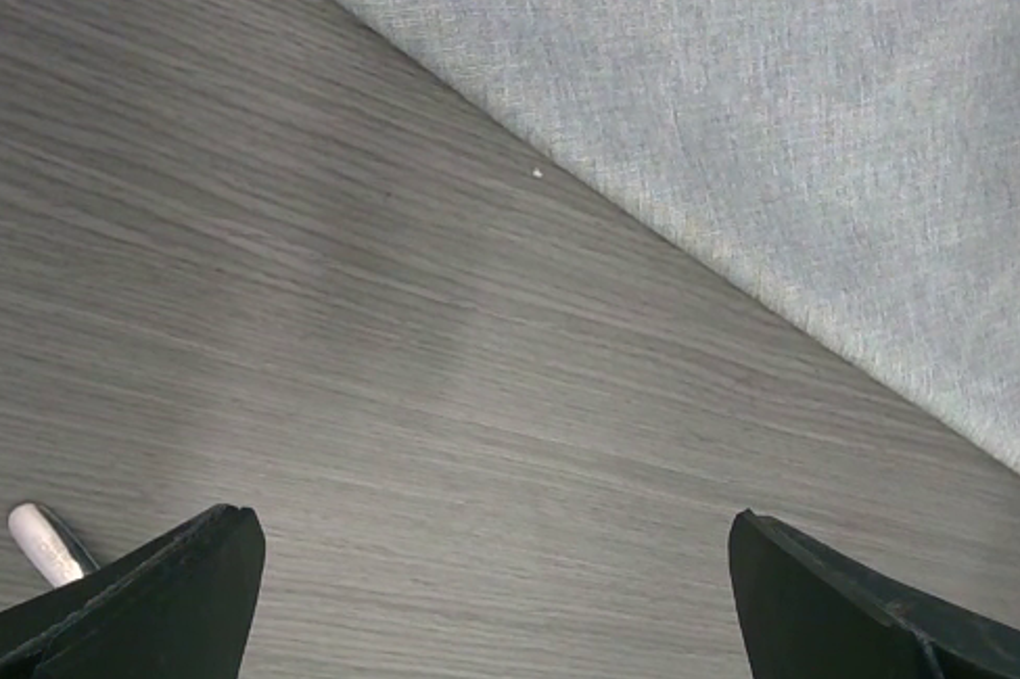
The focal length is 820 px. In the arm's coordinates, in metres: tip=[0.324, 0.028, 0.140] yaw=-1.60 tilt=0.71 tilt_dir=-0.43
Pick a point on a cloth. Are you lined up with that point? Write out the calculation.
Cloth: at (908, 126)
Spot straight below the gripper: (371, 396)
Error right in the picture ≈ 0.202 m
Error up in the picture ≈ 0.092 m
Picture right, in the arm's axes = (cos(yaw), sin(yaw)) = (cos(-1.60), sin(-1.60)) = (-0.029, -1.000)
Picture up, in the arm's axes = (-sin(yaw), cos(yaw)) = (1.000, -0.029)
Move = error right · picture right + error up · picture up = 0.202 · (-0.029, -1.000) + 0.092 · (1.000, -0.029) = (0.086, -0.205) m
New position = tip + move = (0.324, 0.028) + (0.086, -0.205) = (0.410, -0.177) m
Length of the move = √(0.086² + (-0.205)²) = 0.222 m
Lined up (within 0.02 m)? 0.222 ≥ 0.02, so no
